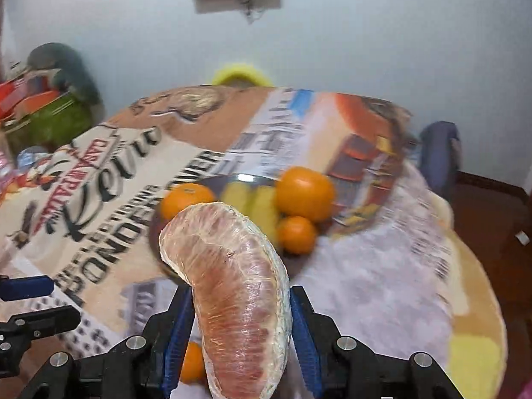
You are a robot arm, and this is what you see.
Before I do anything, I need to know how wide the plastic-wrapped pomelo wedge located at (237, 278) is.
I'd say 41 millimetres.

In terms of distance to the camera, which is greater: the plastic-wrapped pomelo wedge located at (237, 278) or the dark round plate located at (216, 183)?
My answer is the dark round plate.

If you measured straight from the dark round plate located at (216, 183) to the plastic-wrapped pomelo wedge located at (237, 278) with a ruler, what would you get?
Close to 260 millimetres.

